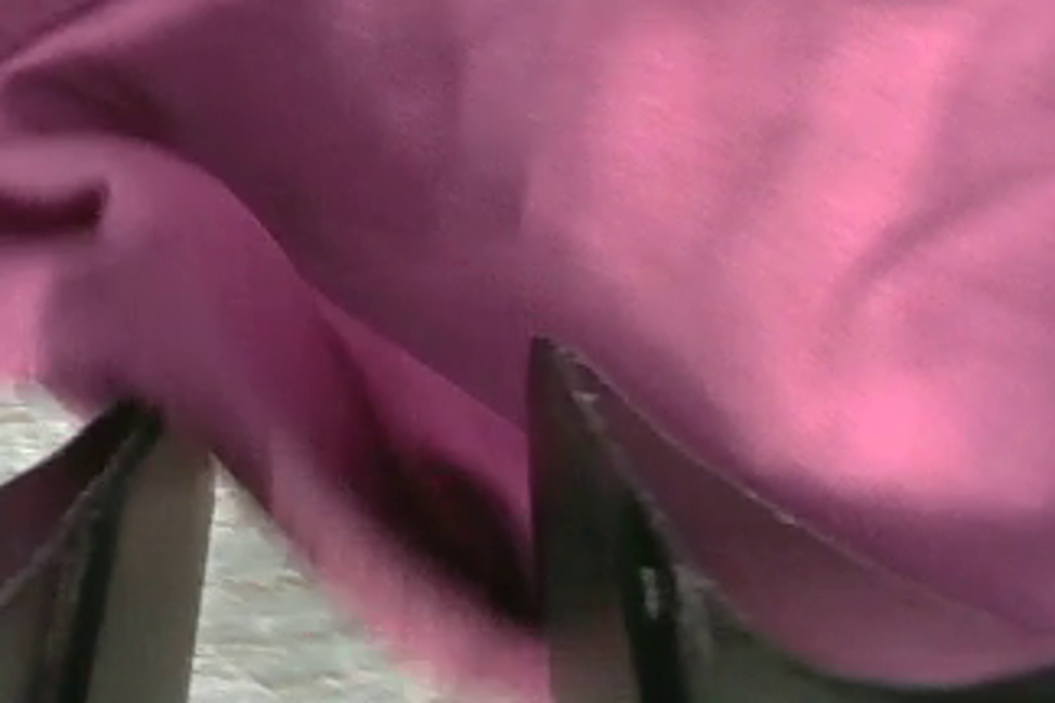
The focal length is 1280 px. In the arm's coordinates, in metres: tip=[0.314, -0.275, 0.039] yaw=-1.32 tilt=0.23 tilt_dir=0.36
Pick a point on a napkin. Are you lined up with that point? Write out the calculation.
Napkin: at (786, 21)
Spot straight below the gripper: (374, 273)
Error right in the picture ≈ 0.046 m
Error up in the picture ≈ 0.037 m
Picture right, in the arm's axes = (cos(yaw), sin(yaw)) = (cos(-1.32), sin(-1.32)) = (0.248, -0.969)
Picture up, in the arm's axes = (-sin(yaw), cos(yaw)) = (0.969, 0.248)
Move = error right · picture right + error up · picture up = 0.046 · (0.248, -0.969) + 0.037 · (0.969, 0.248) = (0.047, -0.035) m
New position = tip + move = (0.314, -0.275) + (0.047, -0.035) = (0.361, -0.310) m
Length of the move = √(0.047² + (-0.035)²) = 0.059 m
Lined up (within 0.02 m)? 0.059 ≥ 0.02, so no
